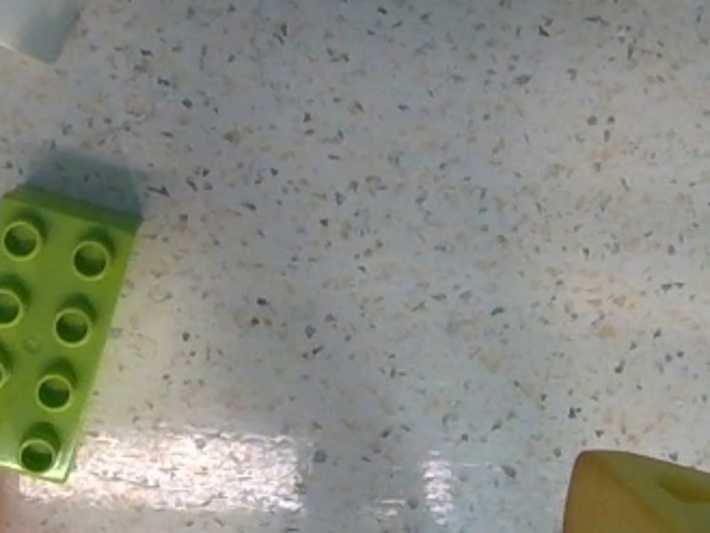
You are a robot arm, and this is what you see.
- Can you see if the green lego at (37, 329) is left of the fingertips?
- yes
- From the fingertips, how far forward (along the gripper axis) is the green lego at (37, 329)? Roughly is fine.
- The green lego at (37, 329): 4 in.
